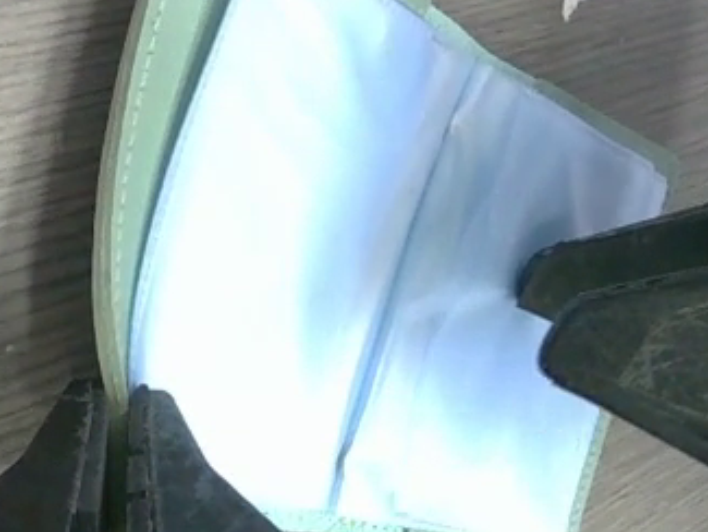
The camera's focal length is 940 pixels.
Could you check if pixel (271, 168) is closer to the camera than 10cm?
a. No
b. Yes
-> a.
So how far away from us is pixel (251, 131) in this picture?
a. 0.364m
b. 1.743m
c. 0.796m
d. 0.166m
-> d.
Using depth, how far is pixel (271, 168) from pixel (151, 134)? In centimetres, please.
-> 2.5cm
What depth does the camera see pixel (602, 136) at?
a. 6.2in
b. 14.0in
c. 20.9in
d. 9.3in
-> d.
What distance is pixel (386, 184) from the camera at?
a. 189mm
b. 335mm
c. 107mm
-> a.
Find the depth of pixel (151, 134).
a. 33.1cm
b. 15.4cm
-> b.
